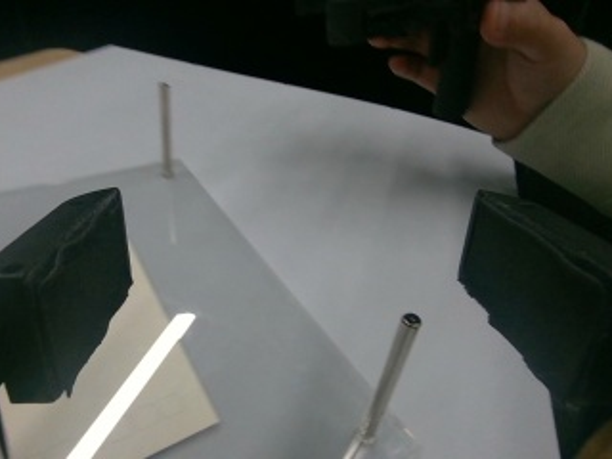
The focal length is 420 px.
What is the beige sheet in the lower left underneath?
The beige sheet is under the clear, shiny panel.
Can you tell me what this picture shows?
Between two dark gripper fingers, a clear panel with two upright metal rods sits on a white tabletop, while a person's hand holds a dark object at the upper right.
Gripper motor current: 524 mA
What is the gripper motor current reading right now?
The gripper motor current is 524 mA.
what's the real distance the point at (245,316) to the point at (171,406)
Answer in cm.
5.8 centimeters.
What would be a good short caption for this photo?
Metal rods on a clear panel
What's the camera's distance to the point at (245,316), in cm?
21.0 centimeters.
